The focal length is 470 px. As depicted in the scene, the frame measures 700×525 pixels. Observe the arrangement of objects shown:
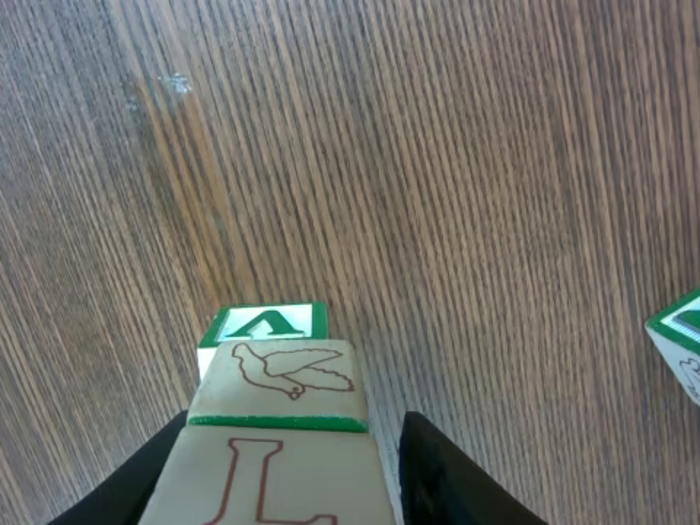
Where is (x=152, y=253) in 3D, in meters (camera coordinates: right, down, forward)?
(-0.055, -0.003, 0.126)

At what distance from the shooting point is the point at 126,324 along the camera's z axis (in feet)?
0.428

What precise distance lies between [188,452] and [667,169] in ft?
0.437

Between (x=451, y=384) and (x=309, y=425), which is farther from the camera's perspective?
(x=451, y=384)

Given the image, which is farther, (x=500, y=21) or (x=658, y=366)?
(x=658, y=366)

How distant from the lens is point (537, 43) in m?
0.121

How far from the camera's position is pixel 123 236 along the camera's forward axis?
12.5 centimetres

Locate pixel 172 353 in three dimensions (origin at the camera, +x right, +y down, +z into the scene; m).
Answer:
(-0.052, 0.027, 0.134)

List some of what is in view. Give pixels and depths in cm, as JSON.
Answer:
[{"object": "tower", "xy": [279, 436], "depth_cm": 7.5}]

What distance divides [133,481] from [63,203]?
0.294 ft

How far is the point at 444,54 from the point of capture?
120 millimetres

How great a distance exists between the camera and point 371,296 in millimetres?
133

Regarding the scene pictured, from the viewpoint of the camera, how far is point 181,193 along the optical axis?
123mm

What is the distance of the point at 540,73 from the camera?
0.122 metres

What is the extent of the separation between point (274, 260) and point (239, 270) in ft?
0.034

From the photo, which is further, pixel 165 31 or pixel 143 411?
pixel 143 411

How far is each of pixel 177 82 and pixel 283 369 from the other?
3.06 inches

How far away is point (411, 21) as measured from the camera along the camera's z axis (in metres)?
0.117
